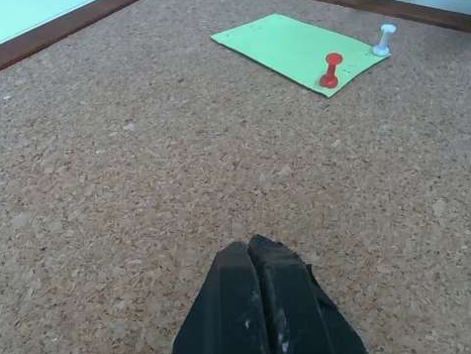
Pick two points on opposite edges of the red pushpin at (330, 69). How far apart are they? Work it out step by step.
Physical span ~ 1.5 cm
Edge pixels: (327, 88), (334, 53)
Apparent span = sqrt((334 - 327)**2 + (88 - 53)**2) = 36 px
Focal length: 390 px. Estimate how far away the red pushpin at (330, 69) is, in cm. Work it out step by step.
Depth = focal length * physical span / apparent span = 390 * 1.5 / 36 = 16.2 cm
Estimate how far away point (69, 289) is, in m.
0.101
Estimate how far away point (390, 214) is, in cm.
11.8
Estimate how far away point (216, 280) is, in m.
0.079
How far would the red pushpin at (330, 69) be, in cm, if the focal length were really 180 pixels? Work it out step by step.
Depth = focal length * physical span / apparent span = 180 * 1.5 / 36 = 7.5 cm
